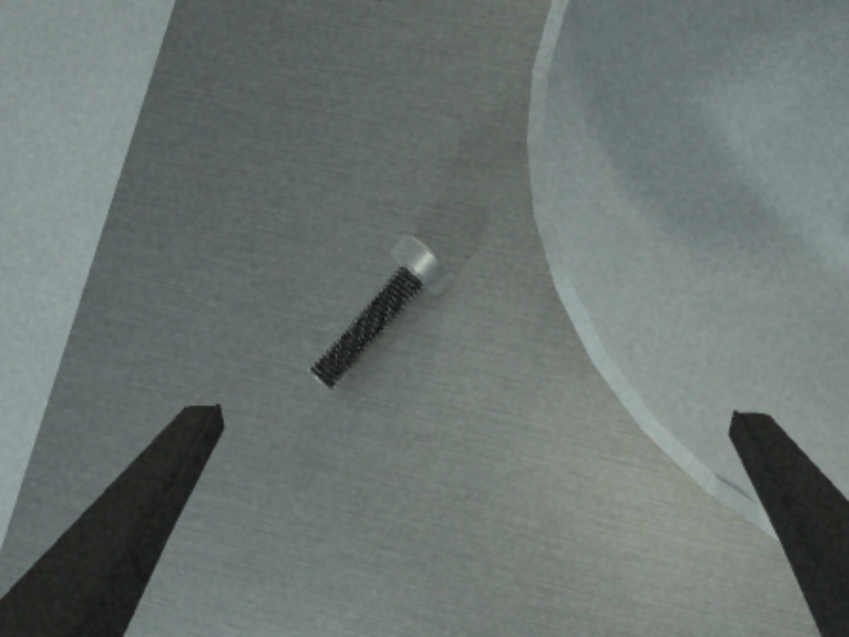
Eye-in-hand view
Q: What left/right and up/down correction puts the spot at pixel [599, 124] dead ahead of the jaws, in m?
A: Adjust 0.026 m to the right and 0.036 m up.
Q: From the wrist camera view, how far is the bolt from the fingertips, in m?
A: It measures 0.054 m.
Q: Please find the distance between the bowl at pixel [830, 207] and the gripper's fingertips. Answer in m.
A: 0.106 m.
